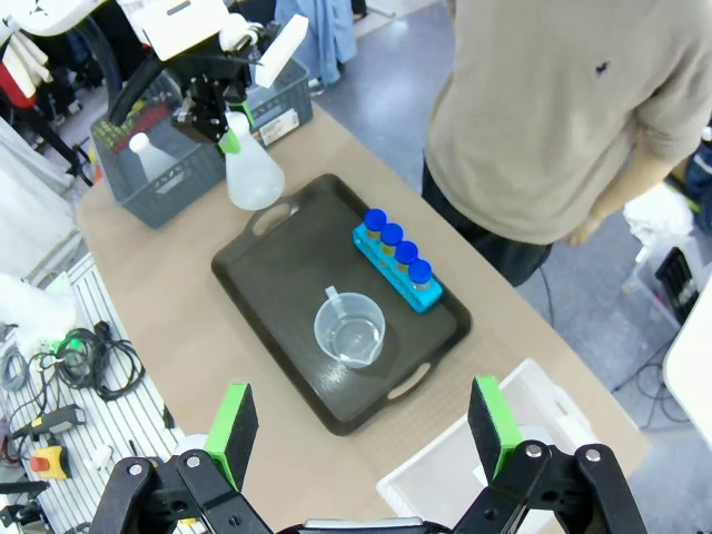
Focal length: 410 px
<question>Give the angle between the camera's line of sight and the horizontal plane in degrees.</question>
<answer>68 deg</answer>
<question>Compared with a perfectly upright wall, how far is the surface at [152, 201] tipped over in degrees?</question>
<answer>4 deg</answer>
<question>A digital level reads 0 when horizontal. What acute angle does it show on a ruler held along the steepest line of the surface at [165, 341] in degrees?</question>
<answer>0 deg</answer>
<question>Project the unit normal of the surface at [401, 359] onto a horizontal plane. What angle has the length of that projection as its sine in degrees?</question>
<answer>1 deg</answer>
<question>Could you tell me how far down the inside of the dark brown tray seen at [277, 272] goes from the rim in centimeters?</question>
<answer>2.1 cm</answer>
